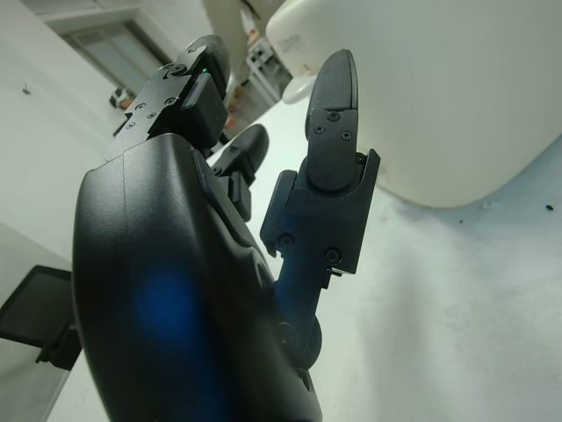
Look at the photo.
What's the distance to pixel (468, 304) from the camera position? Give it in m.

It's 0.14 meters away.

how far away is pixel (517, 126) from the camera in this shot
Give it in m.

I'd say 0.14 meters.

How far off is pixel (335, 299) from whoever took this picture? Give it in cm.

I'd estimate 19 centimeters.

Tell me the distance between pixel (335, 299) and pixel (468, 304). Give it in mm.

roughly 81 millimeters

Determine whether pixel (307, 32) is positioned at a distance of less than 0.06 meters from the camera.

No.

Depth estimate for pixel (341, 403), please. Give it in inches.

Looks like 6 inches.

